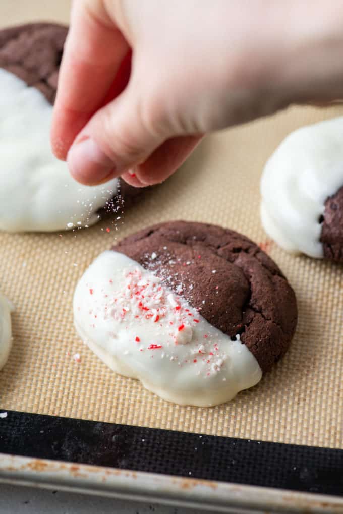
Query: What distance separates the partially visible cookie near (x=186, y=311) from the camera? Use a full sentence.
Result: From the look of it, the partially visible cookie near (x=186, y=311) is 30.2 cm from the camera.
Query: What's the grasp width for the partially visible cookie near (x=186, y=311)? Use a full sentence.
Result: To grasp the partially visible cookie near (x=186, y=311), the gripper must open about 7.3 cm.
